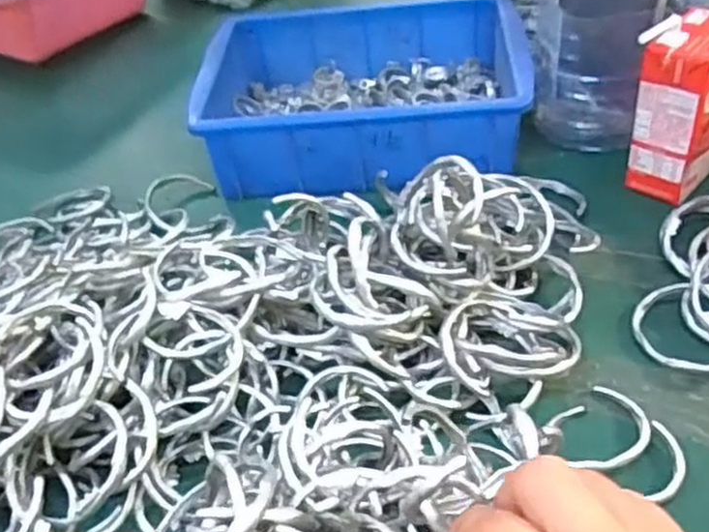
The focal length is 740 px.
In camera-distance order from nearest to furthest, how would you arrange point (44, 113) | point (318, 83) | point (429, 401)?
point (429, 401) < point (318, 83) < point (44, 113)

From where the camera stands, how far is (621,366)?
1.337ft

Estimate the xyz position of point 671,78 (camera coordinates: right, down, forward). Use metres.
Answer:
(0.193, -0.114, 0.449)

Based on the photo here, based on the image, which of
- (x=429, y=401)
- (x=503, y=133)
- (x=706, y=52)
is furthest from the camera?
(x=503, y=133)

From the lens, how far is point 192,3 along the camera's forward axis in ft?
2.782

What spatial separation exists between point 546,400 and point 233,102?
349mm

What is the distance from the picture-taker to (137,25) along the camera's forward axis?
0.831m

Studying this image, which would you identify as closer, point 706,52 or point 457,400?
point 457,400

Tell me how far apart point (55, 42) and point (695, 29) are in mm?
574

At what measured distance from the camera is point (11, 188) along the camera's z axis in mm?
659

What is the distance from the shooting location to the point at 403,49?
0.633 m

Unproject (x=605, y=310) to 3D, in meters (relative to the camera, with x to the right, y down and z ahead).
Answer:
(0.148, 0.027, 0.435)

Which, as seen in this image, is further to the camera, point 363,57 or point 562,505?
point 363,57

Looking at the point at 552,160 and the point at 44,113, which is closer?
the point at 552,160

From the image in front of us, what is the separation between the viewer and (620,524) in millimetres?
227

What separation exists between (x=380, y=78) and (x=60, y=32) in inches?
12.93

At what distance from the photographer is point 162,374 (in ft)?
1.260

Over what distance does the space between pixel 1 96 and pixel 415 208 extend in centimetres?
52.9

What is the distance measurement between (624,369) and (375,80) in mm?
342

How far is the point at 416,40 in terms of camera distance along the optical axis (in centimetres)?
62.8

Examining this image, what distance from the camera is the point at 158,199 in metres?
0.562

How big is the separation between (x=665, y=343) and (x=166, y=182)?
372 mm

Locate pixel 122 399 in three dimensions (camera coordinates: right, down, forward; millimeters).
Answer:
(-119, 68, 377)
